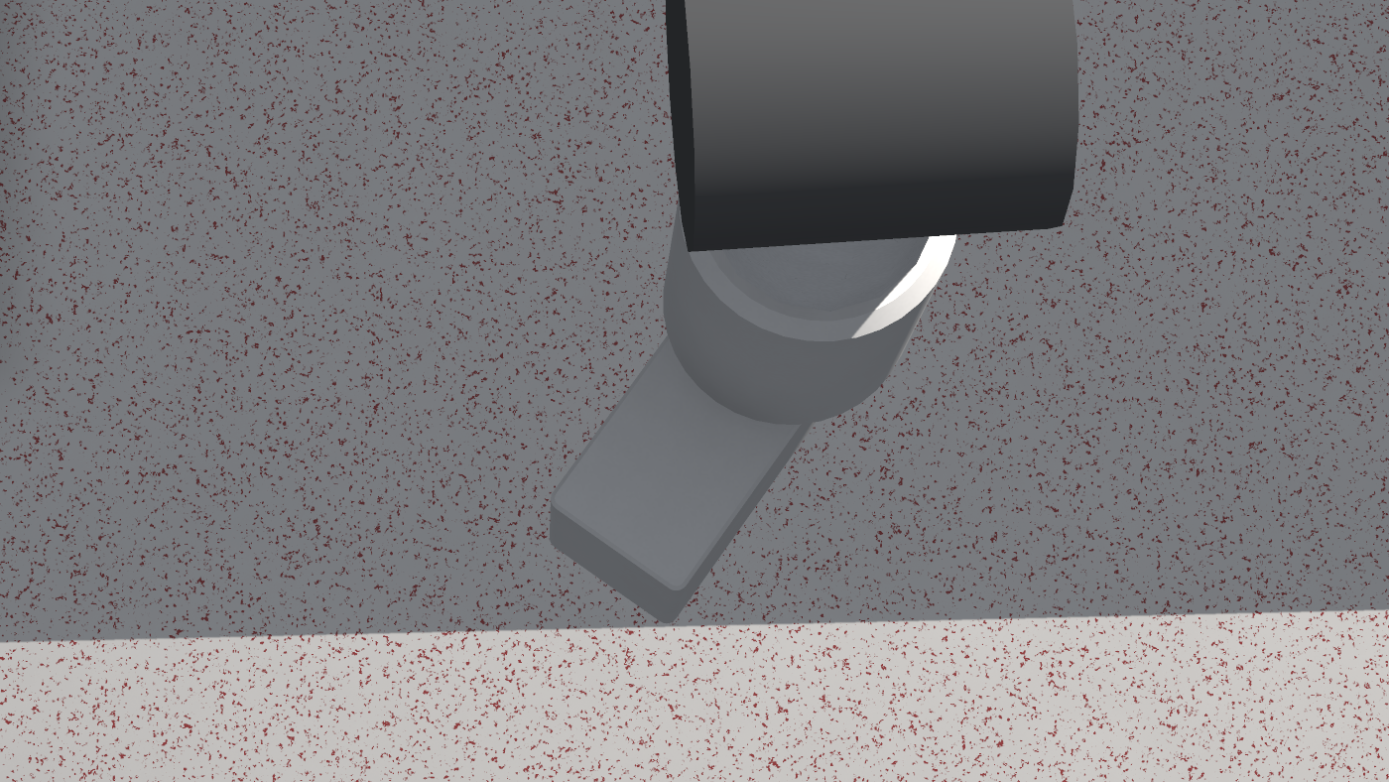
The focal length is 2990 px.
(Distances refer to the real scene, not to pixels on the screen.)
- spatial distance the point at x=611, y=595 to the point at x=580, y=107: 0.27 m
- estimated depth of the point at x=1168, y=100: 1.66 m
- the point at x=580, y=107 vs the point at x=889, y=77 closest: the point at x=889, y=77
- depth of the point at x=915, y=140: 0.45 m
- camera depth of the point at x=624, y=383: 1.61 m
